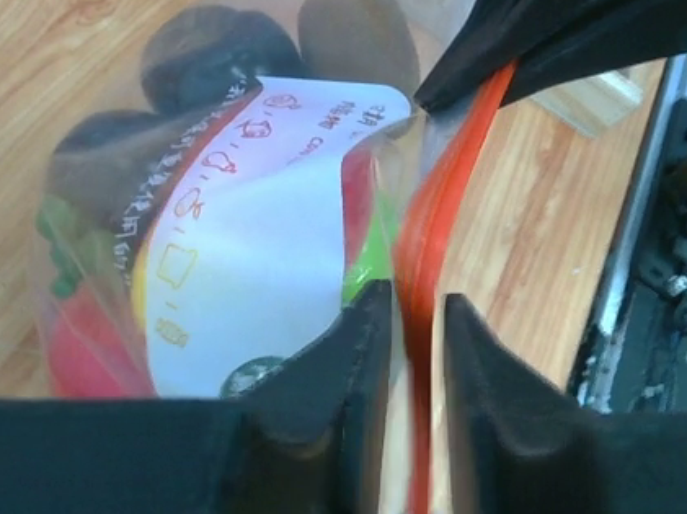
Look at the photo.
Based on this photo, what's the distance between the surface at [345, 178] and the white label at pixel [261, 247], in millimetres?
27
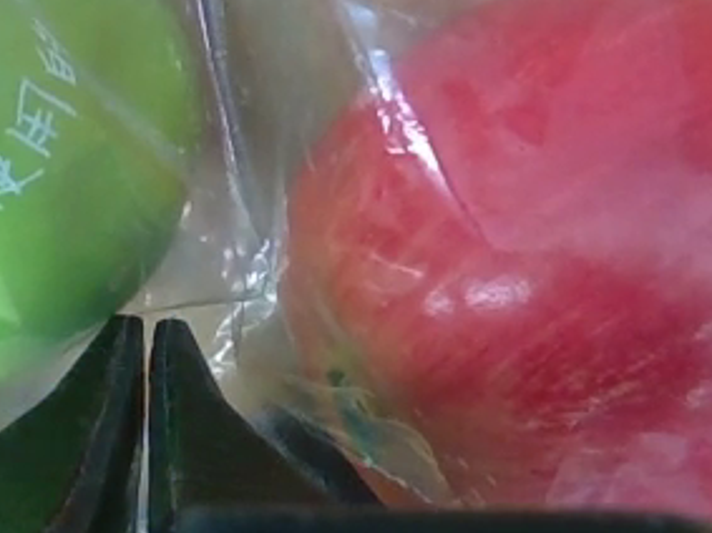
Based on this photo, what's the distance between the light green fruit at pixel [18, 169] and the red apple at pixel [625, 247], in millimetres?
74
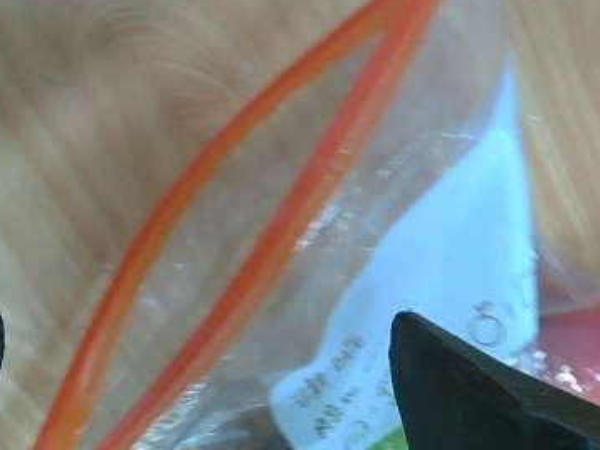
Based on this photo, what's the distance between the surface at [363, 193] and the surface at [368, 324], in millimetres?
37
